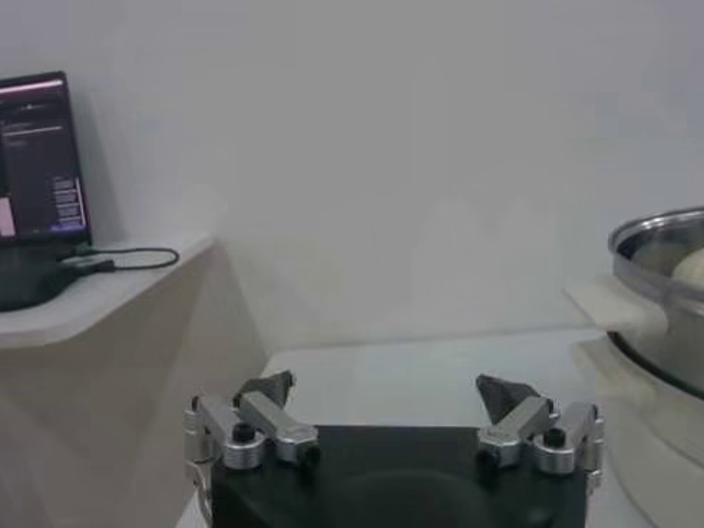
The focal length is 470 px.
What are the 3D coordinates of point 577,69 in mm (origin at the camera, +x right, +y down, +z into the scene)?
(307, -264, 628)

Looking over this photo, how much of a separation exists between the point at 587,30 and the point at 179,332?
75.9 centimetres

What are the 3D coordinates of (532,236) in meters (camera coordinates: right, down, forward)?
(0.268, -0.041, 0.690)

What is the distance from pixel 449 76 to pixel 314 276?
0.351m

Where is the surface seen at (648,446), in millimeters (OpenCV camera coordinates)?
(232, 142, 356)

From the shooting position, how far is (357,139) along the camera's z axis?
2.238ft

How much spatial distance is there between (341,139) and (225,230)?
0.228 m

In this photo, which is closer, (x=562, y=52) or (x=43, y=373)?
(x=562, y=52)

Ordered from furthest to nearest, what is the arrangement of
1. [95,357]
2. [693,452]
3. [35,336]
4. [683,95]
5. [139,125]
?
[95,357], [139,125], [683,95], [35,336], [693,452]

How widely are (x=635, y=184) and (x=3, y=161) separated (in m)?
0.919

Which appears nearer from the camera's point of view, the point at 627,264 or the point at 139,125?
the point at 627,264

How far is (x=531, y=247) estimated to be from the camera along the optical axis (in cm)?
69.4

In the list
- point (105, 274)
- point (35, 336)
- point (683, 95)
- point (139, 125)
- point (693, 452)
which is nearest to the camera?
point (693, 452)

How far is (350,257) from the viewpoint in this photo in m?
0.729

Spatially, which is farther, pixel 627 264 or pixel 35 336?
pixel 35 336

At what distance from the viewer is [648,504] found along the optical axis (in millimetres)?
368

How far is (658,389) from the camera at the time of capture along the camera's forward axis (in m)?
0.327

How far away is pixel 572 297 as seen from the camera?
364 millimetres

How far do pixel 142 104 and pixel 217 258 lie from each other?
25.2cm

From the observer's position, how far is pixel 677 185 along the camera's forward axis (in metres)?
0.651

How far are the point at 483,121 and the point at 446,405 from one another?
0.389m

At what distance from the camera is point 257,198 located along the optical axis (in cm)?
72.1

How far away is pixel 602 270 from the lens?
690 millimetres
